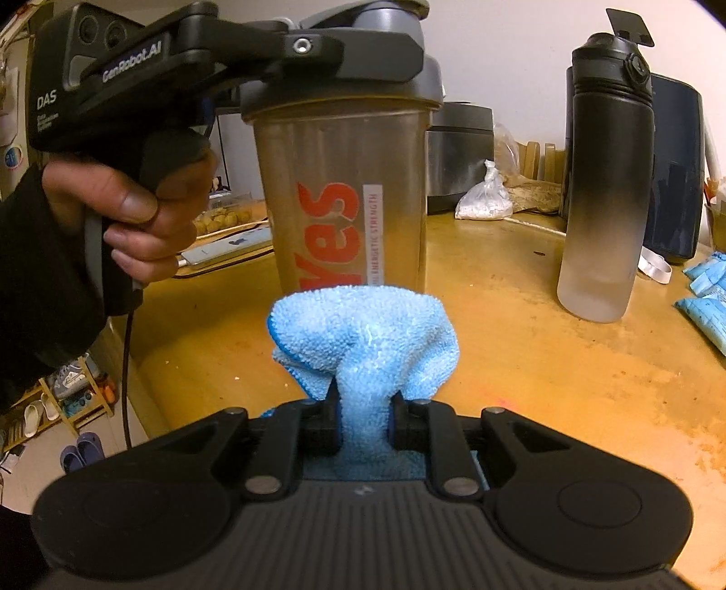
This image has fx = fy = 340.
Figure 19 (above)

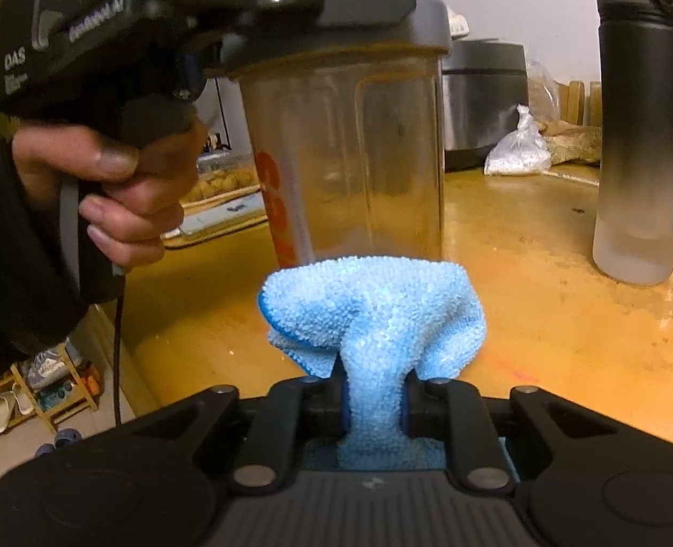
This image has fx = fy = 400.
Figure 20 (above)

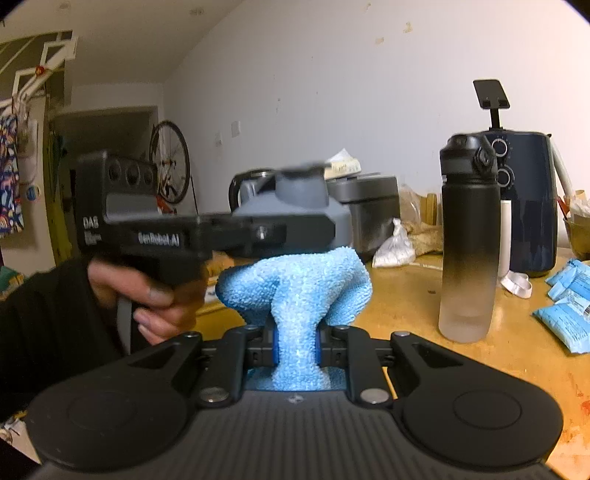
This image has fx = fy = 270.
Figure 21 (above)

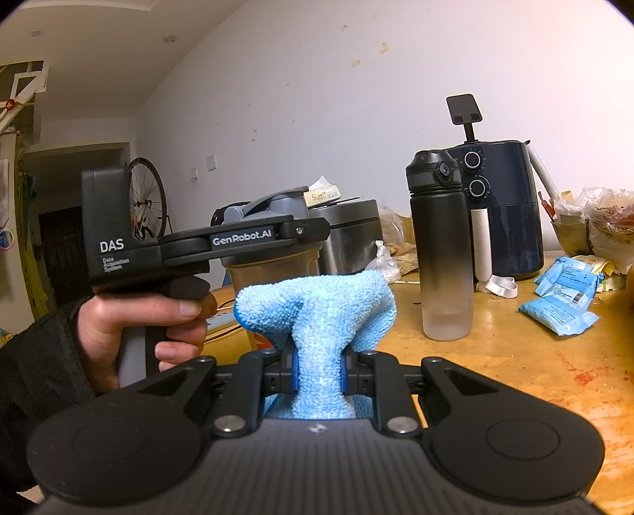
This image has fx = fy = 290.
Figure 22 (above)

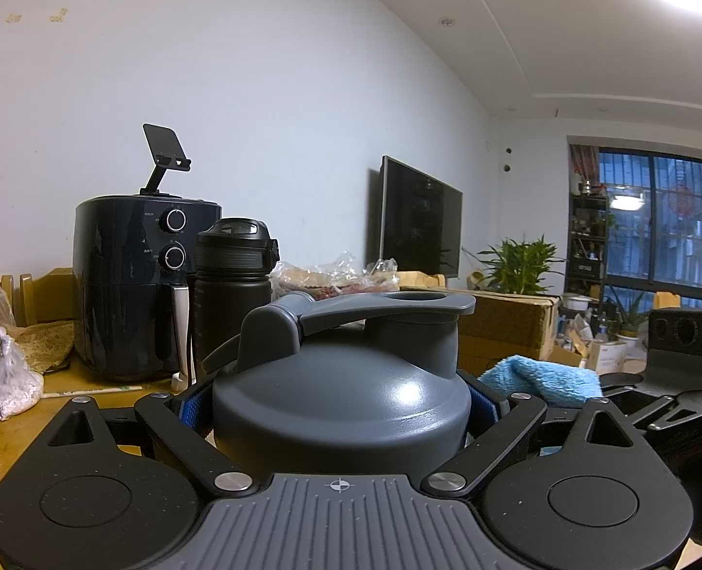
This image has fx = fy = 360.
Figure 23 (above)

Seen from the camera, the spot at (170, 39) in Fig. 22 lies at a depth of 137.1 cm.
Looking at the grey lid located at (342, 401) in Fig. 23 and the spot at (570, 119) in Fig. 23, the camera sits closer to the grey lid located at (342, 401) in Fig. 23.
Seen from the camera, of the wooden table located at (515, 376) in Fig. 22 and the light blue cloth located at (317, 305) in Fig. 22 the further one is the wooden table.
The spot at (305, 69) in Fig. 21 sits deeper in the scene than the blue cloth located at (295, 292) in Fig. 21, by 103.5 cm.
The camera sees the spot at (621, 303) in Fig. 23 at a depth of 263.4 cm.
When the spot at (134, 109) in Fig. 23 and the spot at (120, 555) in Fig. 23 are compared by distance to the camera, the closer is the spot at (120, 555) in Fig. 23.
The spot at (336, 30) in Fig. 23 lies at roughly 130.5 cm from the camera.
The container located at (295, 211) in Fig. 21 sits 15.6 cm from the camera.
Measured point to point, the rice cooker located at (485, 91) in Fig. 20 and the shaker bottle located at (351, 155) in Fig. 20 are 49.7 cm apart.
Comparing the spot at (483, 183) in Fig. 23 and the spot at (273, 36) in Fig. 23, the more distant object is the spot at (483, 183) in Fig. 23.
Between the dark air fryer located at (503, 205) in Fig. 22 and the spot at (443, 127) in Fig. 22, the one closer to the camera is the dark air fryer located at (503, 205) in Fig. 22.
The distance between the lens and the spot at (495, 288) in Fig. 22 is 46.6 cm.
